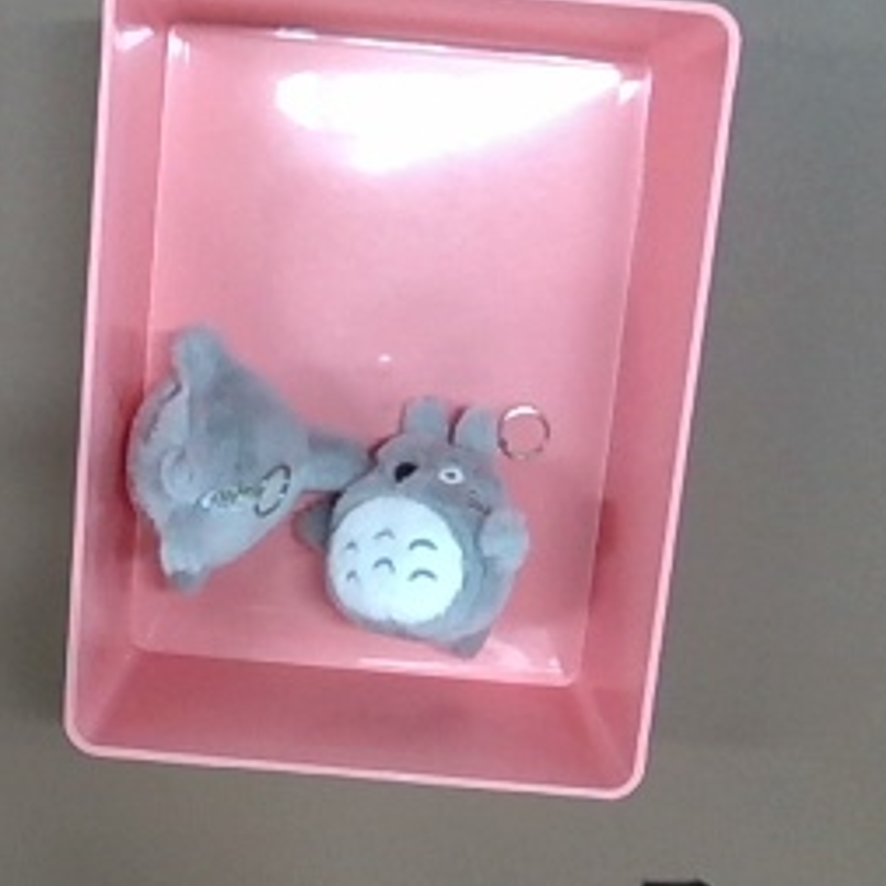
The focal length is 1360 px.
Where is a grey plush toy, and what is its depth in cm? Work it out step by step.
Position in the image: (225, 460)
Edges: (159, 546), (276, 393)
Apparent size = √((276 − 159)² + (546 − 393)²) = 193 px
Actual size ≈ 8.3 cm
Depth = focal length × actual size / apparent size = 1360 × 8.3 / 193 = 58.5 cm
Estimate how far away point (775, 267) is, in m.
0.623
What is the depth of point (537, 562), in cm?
64.9
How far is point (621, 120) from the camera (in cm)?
61.2
